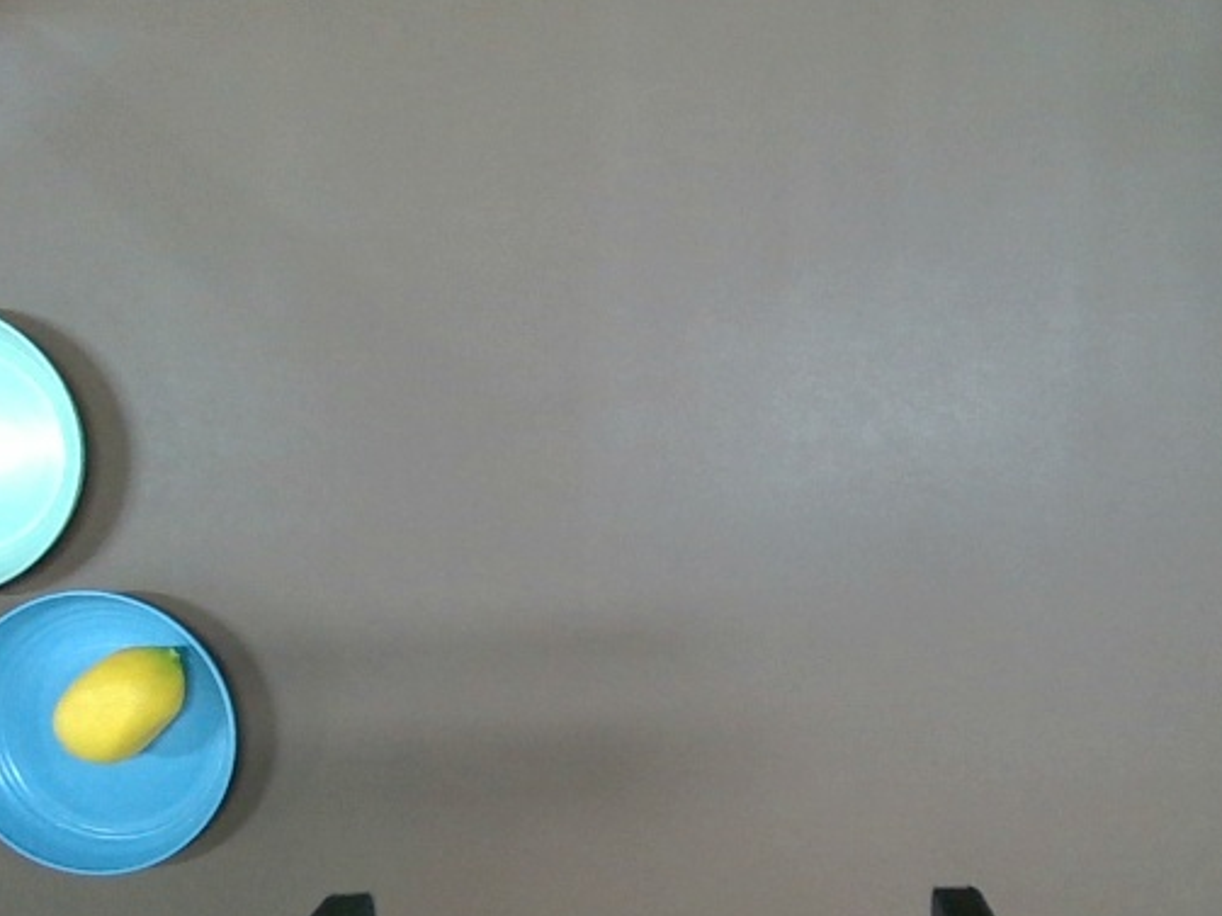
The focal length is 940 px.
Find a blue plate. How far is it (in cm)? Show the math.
Location: (35, 788)
Opposite edges: (93, 591), (93, 875)
Size in the image = 875 - 591 = 284 px
Actual size: about 20.0 cm
Depth = focal length * actual size / size in the image = 940 * 20.0 / 284 = 66.2 cm
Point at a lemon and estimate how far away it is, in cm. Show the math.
Location: (120, 705)
Opposite edges: (90, 668), (157, 735)
Size in the image = sqrt((157 - 90)^2 + (735 - 668)^2) = 95 px
Actual size: about 5.9 cm
Depth = focal length * actual size / size in the image = 940 * 5.9 / 95 = 58.4 cm
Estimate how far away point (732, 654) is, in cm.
64.7
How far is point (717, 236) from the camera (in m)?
0.625
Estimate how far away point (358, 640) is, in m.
0.654
